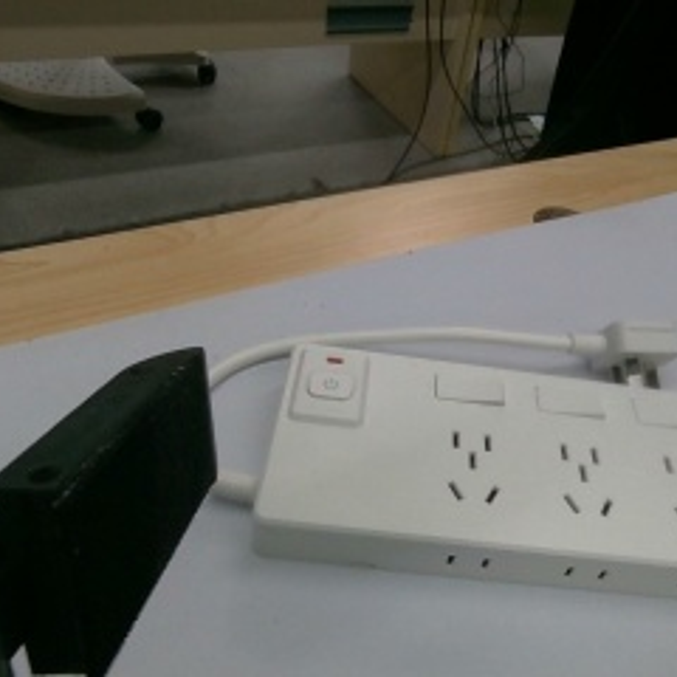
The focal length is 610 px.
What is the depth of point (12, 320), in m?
0.307
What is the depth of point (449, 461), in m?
0.232
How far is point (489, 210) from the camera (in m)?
0.450
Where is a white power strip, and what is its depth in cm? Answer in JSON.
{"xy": [452, 469], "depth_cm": 22.9}
